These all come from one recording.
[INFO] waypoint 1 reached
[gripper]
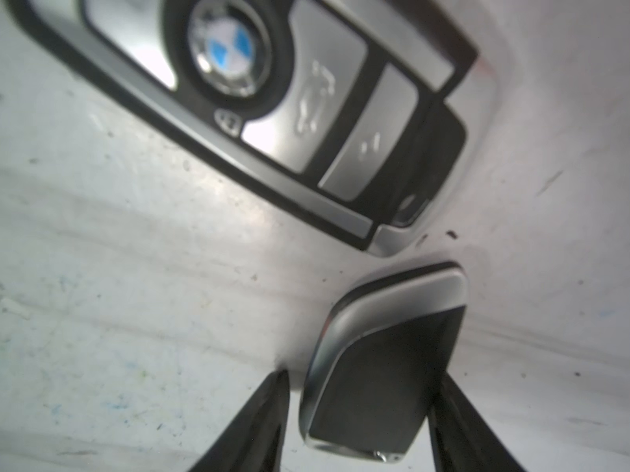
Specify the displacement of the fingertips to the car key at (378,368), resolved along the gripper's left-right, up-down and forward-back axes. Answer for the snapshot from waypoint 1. 0.006 m right / 0.022 m up / 0.010 m back.
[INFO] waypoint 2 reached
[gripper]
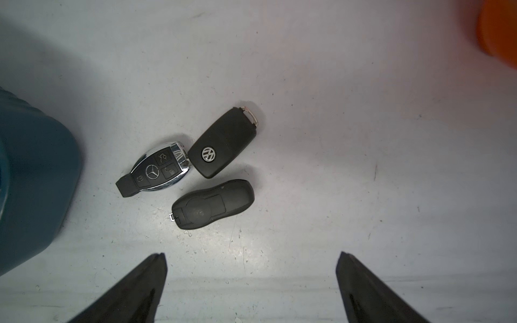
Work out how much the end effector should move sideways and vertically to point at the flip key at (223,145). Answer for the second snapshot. 0.030 m left / 0.020 m up.
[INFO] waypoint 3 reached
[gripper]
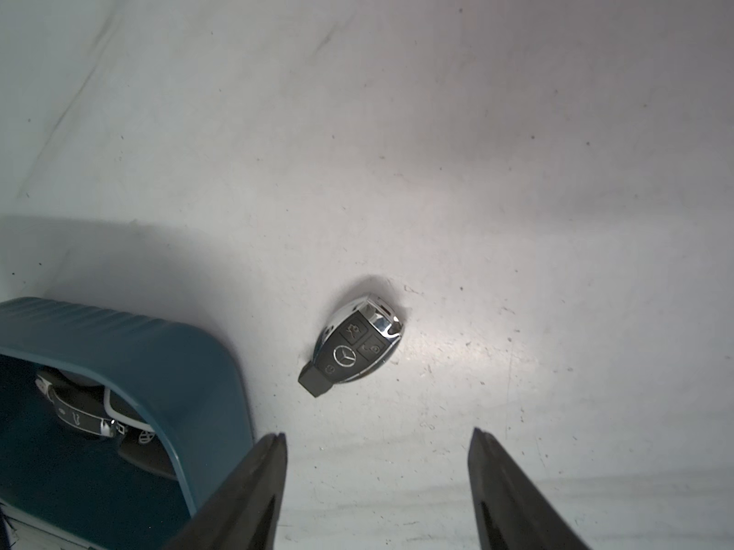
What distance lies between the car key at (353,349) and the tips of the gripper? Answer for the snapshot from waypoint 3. ~0.071 m.
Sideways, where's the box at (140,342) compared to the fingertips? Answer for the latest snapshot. 0.136 m left.
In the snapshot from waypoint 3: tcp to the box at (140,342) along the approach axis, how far ~0.077 m.
